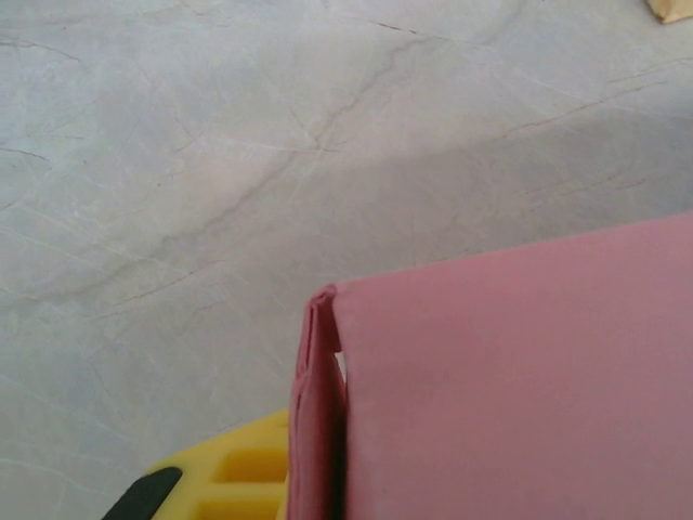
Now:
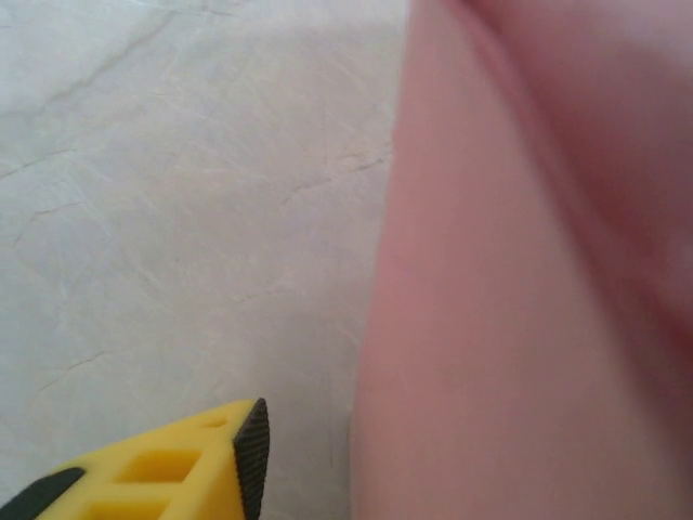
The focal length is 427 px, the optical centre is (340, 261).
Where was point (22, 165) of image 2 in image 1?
[188, 272]
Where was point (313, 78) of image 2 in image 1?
[403, 197]
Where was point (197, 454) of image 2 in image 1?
on the gripper
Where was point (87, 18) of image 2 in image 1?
[234, 162]
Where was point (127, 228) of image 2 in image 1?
[261, 320]
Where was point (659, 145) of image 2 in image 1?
out of view
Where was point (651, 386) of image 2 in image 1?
out of view
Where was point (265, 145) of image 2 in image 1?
[366, 253]
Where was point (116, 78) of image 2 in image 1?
[254, 205]
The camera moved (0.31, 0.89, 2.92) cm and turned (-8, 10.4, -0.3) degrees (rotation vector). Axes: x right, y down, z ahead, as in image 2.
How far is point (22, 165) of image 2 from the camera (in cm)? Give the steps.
In image 1: (188, 272)
Lens distortion: small
With the camera's turn undone = (188, 272) rotated by (8, -10.4, 0.3) degrees = (92, 209)
Parallax in x = 92 − 22 = 70 px
Pixels from centre = 92 − 340 = -248 px
Depth = (focal length × move right − pixels from centre × move ahead) / parallax = (427 × 0.31 − (-248) × 2.92) / 70 = (132.37 − (-724.16)) / 70 = 856.53 / 70 = 12.2 cm
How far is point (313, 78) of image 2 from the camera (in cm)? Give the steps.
In image 1: (403, 197)
Lens distortion: small
With the camera's turn undone = (403, 197) rotated by (8, -10.4, 0.3) degrees = (326, 135)
Parallax in y = 135 − 78 = 57 px
Pixels from centre = 135 − 261 = -126 px
Depth = (focal length × move down − pixels from centre × move ahead) / parallax = (427 × 0.89 − (-126) × 2.92) / 57 = (380.03 − (-367.92)) / 57 = 747.95 / 57 = 13.1 cm
